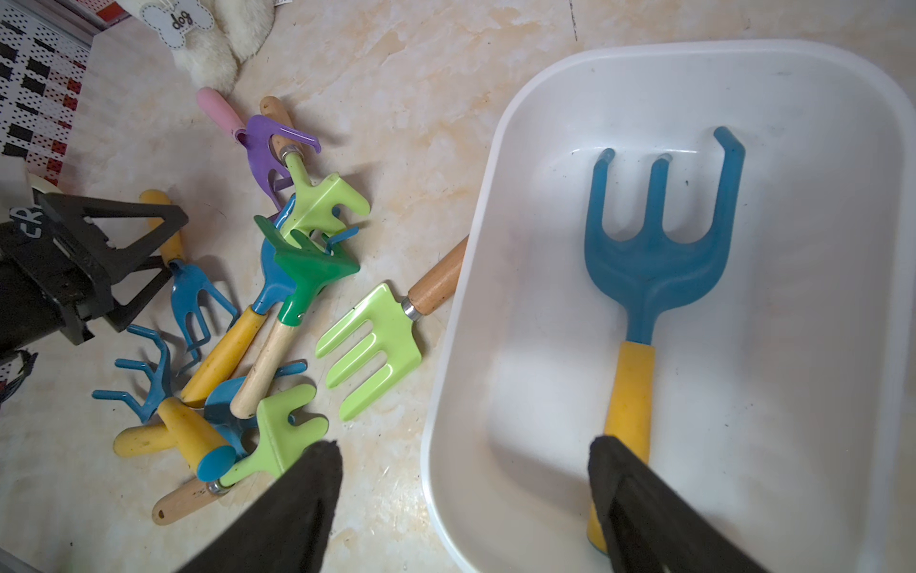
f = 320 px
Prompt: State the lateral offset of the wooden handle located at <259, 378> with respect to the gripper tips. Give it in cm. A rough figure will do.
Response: Left 16 cm.

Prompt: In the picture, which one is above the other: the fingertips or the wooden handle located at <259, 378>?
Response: The wooden handle located at <259, 378>.

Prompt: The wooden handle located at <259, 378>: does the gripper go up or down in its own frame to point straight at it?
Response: Down.

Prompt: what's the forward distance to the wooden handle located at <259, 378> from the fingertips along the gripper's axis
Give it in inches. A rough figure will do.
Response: 5 in.

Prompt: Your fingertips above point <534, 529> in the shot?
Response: Yes.

